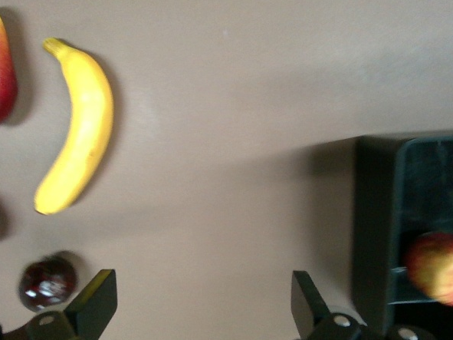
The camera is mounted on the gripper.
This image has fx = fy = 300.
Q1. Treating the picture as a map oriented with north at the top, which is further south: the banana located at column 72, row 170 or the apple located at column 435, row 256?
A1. the apple

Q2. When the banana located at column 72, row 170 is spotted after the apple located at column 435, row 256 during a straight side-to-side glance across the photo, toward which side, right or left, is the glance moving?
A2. left

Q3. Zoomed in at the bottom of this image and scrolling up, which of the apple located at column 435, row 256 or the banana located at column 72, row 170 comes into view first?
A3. the apple

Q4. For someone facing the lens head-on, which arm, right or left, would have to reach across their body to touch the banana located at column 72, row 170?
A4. left

